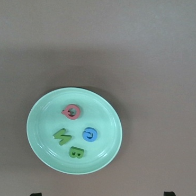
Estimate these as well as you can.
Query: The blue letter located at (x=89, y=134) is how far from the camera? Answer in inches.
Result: 17.5
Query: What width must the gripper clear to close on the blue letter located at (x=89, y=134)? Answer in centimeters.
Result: 3.2
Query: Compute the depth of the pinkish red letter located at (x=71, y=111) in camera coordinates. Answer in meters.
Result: 0.432
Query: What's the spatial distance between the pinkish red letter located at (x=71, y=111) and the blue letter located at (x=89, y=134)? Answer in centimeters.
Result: 6.3
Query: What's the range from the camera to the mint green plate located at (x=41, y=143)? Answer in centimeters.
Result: 44.9
